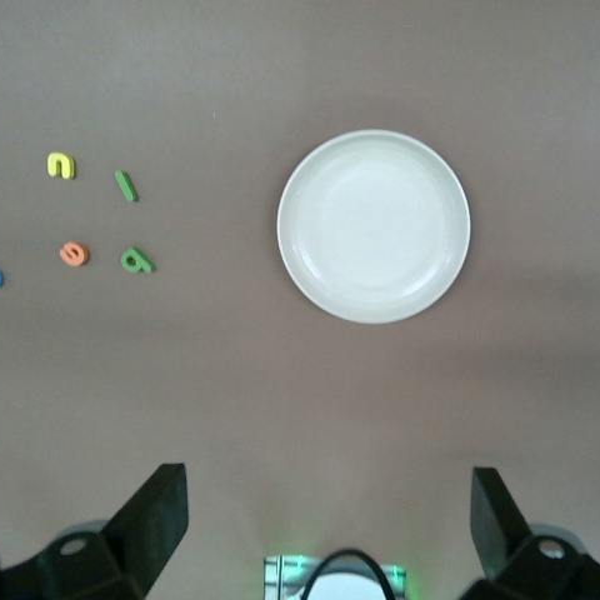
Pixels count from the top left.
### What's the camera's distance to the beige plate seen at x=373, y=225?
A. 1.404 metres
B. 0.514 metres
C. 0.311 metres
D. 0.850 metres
B.

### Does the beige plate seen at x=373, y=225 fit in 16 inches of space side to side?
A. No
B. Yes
B.

